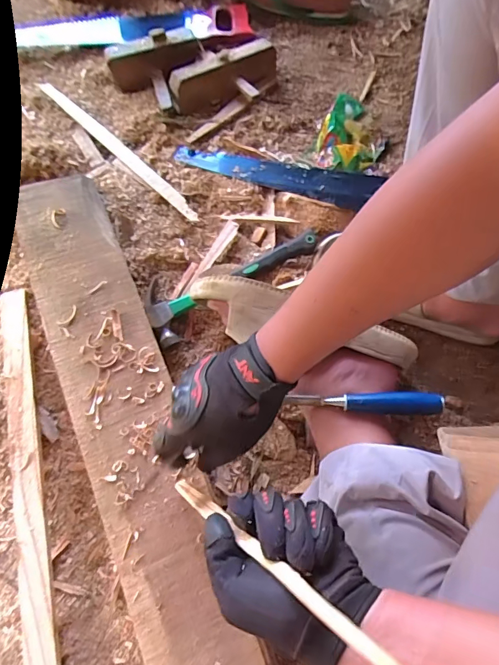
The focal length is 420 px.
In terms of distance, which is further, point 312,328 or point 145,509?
point 145,509

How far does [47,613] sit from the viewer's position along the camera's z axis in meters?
0.47

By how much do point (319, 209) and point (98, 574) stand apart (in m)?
0.57

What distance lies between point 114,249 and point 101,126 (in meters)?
0.25

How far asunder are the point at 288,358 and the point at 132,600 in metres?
0.30

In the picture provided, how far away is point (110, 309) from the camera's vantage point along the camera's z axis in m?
0.54

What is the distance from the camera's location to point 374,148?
0.70m

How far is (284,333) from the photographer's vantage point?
355 millimetres

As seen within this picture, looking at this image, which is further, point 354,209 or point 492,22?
point 354,209

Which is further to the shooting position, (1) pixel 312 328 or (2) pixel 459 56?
(2) pixel 459 56

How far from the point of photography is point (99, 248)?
566 mm

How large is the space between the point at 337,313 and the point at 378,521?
218 millimetres

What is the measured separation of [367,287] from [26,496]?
0.46m

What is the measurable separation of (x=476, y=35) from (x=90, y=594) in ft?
2.27

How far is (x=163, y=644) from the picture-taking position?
1.379 ft

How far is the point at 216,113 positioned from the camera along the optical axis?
709 millimetres

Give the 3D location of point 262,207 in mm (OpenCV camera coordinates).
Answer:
(20, -194, 656)

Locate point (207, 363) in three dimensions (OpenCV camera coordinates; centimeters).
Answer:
(-4.2, 3.0, 41.7)

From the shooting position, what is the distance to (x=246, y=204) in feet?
2.16

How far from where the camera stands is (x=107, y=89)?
71.3 centimetres

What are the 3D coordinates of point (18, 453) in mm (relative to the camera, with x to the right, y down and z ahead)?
(-287, 150, 524)

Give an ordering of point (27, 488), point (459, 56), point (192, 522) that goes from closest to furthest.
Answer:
point (459, 56)
point (192, 522)
point (27, 488)

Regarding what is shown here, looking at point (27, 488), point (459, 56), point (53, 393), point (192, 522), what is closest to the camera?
point (459, 56)
